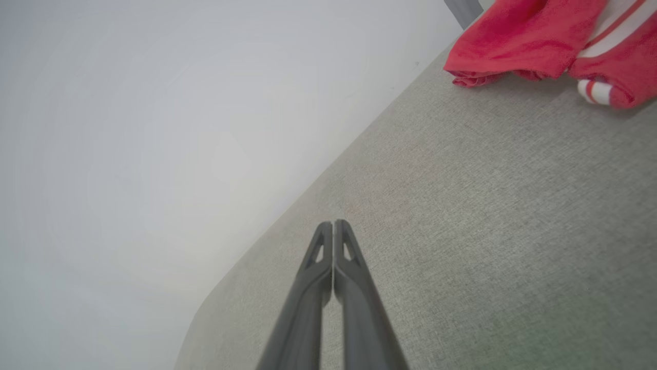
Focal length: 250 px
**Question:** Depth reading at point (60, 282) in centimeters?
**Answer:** 61

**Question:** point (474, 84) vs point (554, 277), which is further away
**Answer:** point (474, 84)

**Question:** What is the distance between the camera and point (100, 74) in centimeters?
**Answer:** 43

